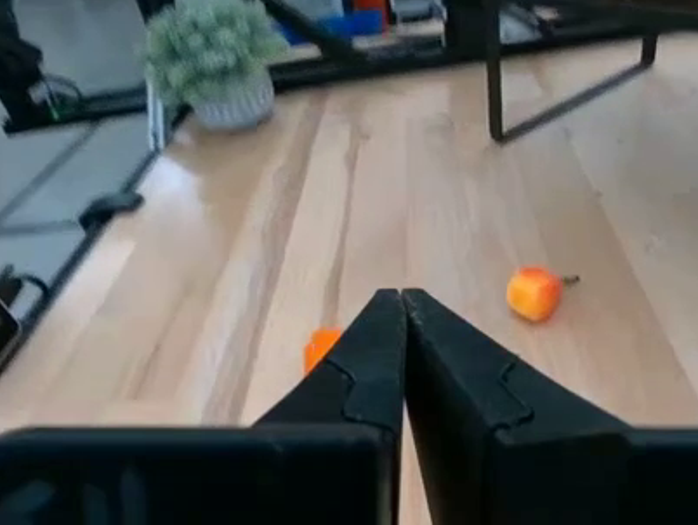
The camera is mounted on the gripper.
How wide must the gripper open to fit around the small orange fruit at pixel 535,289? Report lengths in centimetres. 2.9 centimetres
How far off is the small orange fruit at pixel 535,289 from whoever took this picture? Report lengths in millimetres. 319 millimetres
